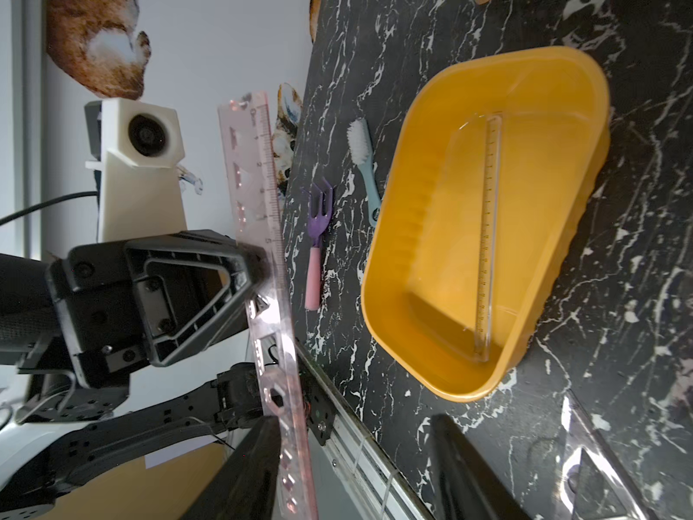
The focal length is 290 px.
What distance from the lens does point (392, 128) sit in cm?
39.9

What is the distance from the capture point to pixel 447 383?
24.3 cm

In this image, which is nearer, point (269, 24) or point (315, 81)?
point (315, 81)

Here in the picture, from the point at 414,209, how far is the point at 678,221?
0.651 ft

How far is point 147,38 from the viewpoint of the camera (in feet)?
1.764

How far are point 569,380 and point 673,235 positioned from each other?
0.114 metres

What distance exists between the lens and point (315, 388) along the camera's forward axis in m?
0.500

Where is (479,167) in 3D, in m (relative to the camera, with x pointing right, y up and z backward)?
(0.132, 0.086, -0.286)

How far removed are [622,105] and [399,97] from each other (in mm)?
245

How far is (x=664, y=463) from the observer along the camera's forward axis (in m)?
0.175

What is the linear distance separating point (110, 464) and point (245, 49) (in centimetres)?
70.8

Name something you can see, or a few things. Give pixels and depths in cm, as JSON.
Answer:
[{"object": "pink-tinted stencil ruler", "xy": [251, 157], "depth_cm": 13.9}, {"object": "set square", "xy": [590, 459], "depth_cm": 20.3}, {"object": "small brush", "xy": [363, 157], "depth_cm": 42.4}]

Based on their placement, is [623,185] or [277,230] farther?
[623,185]

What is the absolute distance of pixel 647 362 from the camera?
184 mm

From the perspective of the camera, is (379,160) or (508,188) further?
(379,160)

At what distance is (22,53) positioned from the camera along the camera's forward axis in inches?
17.83

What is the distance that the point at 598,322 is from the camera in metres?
0.206

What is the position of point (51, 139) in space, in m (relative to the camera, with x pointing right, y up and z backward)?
(-0.494, 0.188, -0.504)
